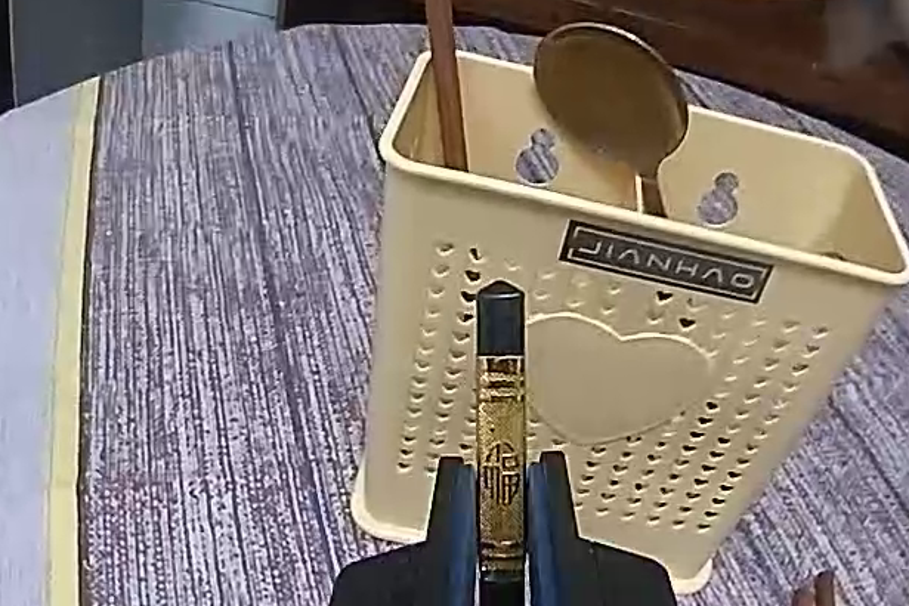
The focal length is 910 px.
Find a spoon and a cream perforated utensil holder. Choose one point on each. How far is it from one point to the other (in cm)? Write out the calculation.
Spoon: at (602, 83), depth ≈ 25.3 cm
Cream perforated utensil holder: at (685, 351), depth ≈ 23.8 cm
Gap across the image ≈ 7.7 cm
Depth gap = 25.3 - 23.8 = 1.5 cm
Total distance = sqrt(gap across the image^2 + depth gap^2) = sqrt(7.7^2 + 1.5^2) = 7.8 cm
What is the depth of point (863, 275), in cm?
21.5
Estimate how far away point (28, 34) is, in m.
0.717
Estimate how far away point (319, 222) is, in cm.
44.0
